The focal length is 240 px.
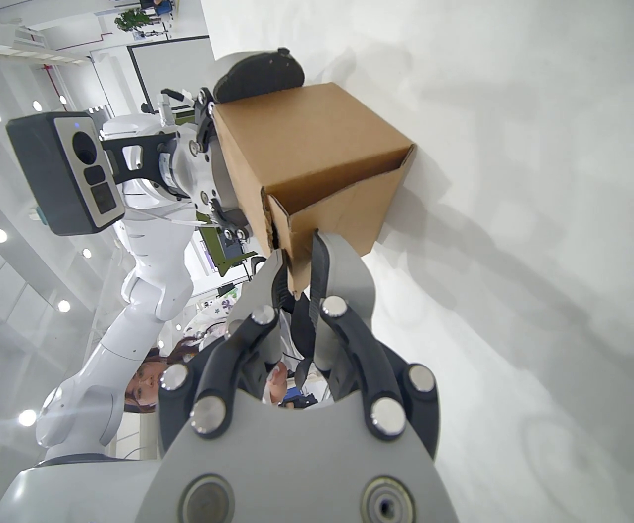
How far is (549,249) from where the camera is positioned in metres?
0.073

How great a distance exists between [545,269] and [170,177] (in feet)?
0.792

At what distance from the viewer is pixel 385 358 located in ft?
0.221

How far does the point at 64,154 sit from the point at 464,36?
0.597 feet

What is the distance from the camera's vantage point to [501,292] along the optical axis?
0.313ft

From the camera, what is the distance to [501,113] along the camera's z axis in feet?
0.238

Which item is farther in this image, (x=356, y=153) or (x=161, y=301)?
(x=161, y=301)

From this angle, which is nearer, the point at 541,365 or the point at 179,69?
the point at 541,365

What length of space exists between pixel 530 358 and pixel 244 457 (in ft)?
0.382

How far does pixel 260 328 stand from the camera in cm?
7.9

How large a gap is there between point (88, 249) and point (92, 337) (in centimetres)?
182.2

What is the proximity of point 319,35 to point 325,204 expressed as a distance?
121 mm

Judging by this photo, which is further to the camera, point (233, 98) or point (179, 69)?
point (179, 69)

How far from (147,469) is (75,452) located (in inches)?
5.42

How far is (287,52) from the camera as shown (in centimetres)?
11.9

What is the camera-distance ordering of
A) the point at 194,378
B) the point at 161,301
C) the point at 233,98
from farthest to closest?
1. the point at 161,301
2. the point at 233,98
3. the point at 194,378

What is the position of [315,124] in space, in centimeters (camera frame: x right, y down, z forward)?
(0.1, -6.3, 12.0)

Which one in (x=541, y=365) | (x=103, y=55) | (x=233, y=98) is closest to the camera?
(x=541, y=365)

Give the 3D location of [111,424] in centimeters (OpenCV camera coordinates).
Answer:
(-38.0, 33.6, 40.0)

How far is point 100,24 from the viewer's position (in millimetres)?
3299

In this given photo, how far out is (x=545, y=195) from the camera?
0.069m

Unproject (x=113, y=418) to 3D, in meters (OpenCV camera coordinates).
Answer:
(-0.379, 0.327, 0.406)

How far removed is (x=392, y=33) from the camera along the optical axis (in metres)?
0.098
